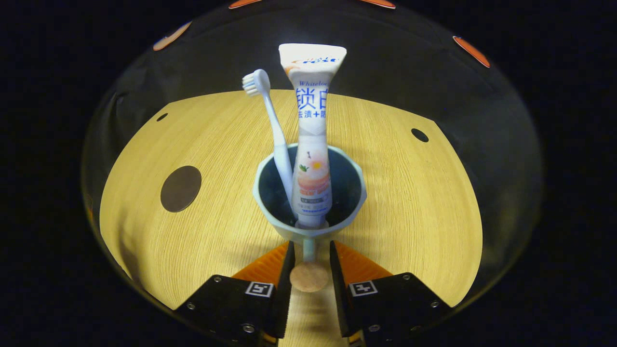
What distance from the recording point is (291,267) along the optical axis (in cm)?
10.9

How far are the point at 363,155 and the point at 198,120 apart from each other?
1.432 feet

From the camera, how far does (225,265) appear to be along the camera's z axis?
143 mm

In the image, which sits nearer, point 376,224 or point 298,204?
point 298,204

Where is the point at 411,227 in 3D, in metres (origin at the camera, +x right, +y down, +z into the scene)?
(0.154, 0.085, 0.185)

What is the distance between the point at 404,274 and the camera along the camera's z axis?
0.213 ft

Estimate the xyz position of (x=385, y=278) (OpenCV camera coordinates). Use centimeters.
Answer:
(4.6, 6.9, 6.6)

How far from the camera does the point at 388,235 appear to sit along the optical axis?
0.589 ft

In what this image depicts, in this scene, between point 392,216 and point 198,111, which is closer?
point 392,216

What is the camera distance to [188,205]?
18.6 centimetres

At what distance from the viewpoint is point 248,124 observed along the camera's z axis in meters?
0.305

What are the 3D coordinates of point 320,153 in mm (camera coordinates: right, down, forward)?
(7, -17, 95)

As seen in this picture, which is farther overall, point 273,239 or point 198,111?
point 198,111

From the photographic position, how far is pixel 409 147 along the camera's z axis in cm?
30.1

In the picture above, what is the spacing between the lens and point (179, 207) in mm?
180

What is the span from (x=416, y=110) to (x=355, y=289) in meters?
0.551

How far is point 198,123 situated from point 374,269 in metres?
0.482

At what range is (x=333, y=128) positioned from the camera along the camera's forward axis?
31.9 cm

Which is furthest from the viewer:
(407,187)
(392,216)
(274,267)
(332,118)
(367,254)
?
(332,118)

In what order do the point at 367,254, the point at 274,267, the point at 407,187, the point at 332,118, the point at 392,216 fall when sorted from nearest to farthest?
the point at 274,267, the point at 367,254, the point at 392,216, the point at 407,187, the point at 332,118

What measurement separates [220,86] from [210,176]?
43.6 cm

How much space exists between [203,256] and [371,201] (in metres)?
0.257

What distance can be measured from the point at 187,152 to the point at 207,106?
0.782ft
